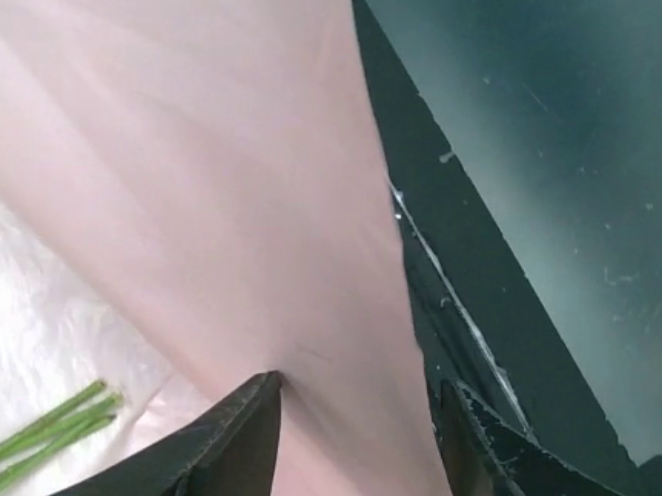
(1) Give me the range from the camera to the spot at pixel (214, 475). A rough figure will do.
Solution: 4 inches
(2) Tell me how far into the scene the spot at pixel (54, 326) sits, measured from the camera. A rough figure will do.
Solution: 15 inches
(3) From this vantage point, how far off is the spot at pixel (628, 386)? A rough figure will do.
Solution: 14 inches
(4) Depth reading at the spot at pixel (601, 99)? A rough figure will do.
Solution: 16 inches
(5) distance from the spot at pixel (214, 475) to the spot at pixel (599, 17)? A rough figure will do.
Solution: 18 inches
